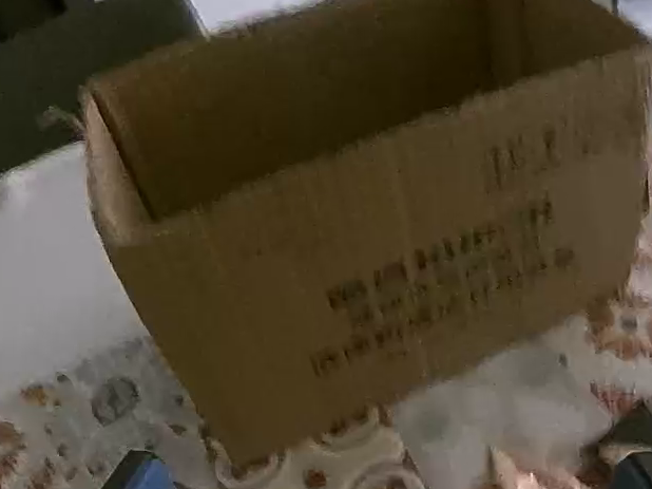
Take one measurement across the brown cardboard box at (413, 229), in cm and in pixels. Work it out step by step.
Physical span ≈ 20.1 cm
Edge pixels: (318, 4), (471, 364)
Span in pixels = √((471 - 318)² + (364 - 4)²) = 391 px
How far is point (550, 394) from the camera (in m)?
0.31
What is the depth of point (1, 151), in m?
0.55
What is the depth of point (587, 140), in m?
0.25
